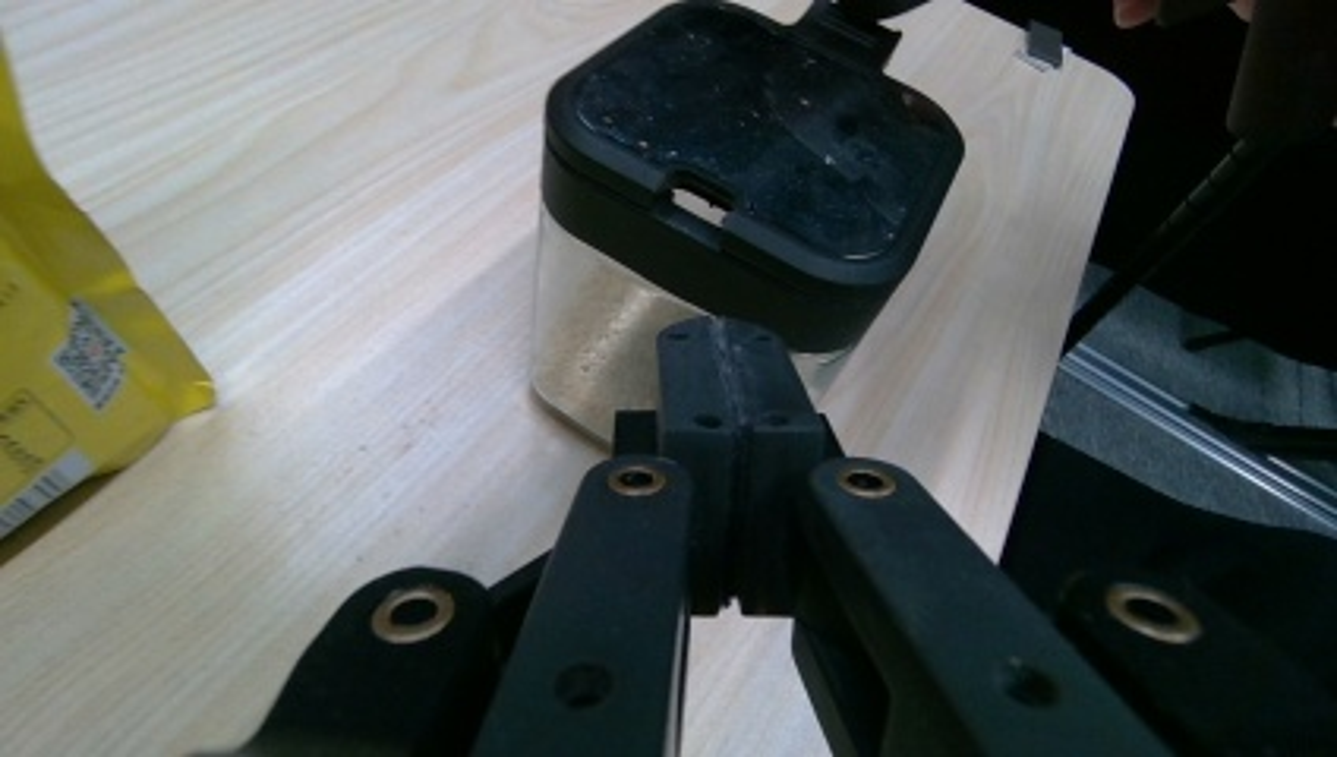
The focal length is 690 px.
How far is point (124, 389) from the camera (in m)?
0.140
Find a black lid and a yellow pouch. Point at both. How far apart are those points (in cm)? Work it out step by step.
Black lid: at (739, 108), depth ~ 13.4 cm
Yellow pouch: at (105, 380), depth ~ 13.3 cm
Gap in the image plane ~ 13.5 cm
Depth gap = 13.4 - 13.3 = 0.1 cm
Total distance = sqrt(gap in the image plane**2 + depth gap**2) = sqrt(13.5**2 + 0.1**2) = 13.5 cm
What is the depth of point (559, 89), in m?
0.126
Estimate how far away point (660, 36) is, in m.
0.143
